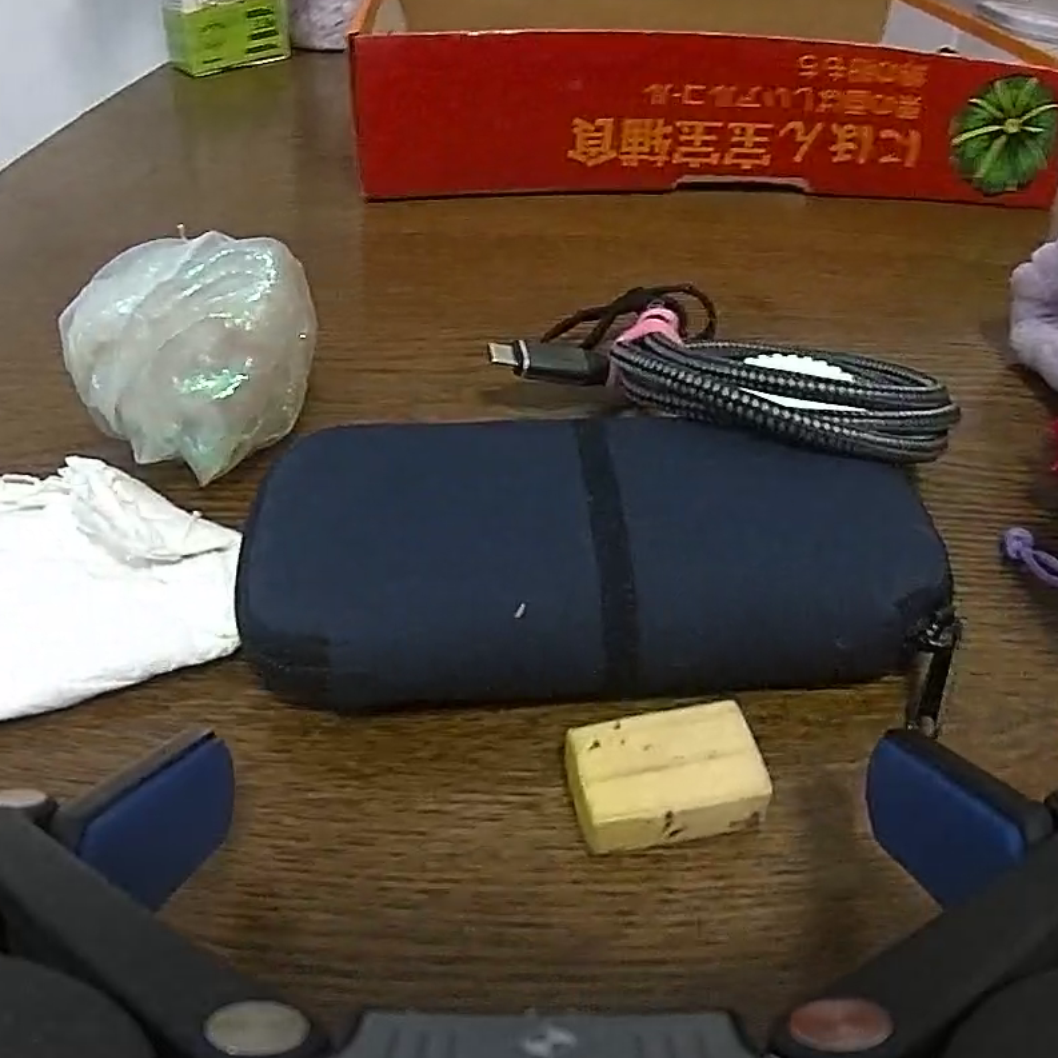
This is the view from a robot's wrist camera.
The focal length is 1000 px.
Input: Please tell me how long the navy zip pouch is. Roughly is fine.
Output: 0.14m
Input: Depth to the red cardboard box, please. Roughly is fine.
Output: 0.37m
Input: Along whichever side is longest, how long is the small pale wooden block? Roughly is fine.
Output: 0.03m
